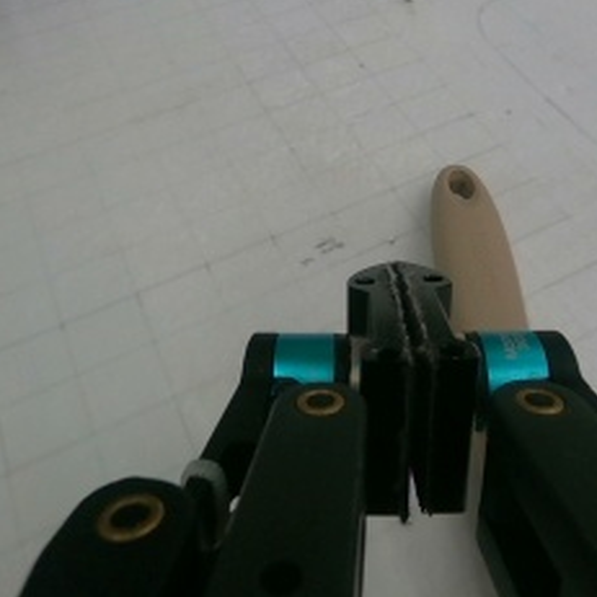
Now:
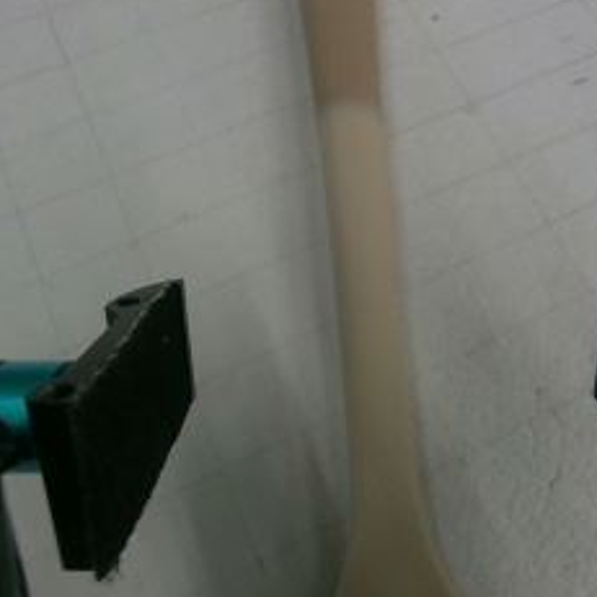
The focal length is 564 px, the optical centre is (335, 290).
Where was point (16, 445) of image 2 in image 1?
on the gripper
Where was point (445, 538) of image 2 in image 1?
out of view
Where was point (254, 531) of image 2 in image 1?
out of view
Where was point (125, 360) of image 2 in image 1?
on the gripper
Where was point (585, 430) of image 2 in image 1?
out of view
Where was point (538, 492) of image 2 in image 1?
out of view
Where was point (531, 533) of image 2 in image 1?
out of view
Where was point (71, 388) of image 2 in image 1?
on the gripper
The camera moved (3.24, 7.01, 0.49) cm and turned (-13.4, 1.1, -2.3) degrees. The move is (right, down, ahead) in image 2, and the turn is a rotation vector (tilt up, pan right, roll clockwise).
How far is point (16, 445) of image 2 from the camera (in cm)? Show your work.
Same point in image 1: it moves with the camera, so can't triangulate
Depth ≈ 6.9 cm
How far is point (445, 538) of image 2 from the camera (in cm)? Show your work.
Same point in image 1: out of view, so can't triangulate
Depth ≈ 11.7 cm
